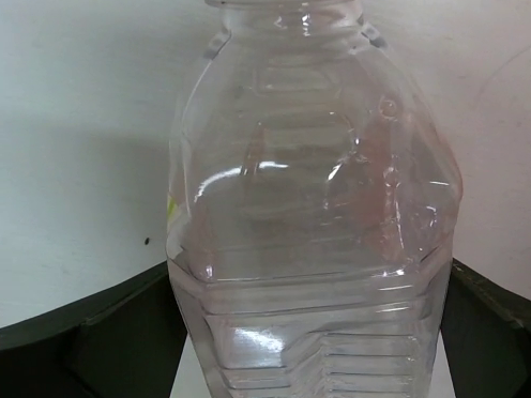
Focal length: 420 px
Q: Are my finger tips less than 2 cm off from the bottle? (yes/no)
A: No.
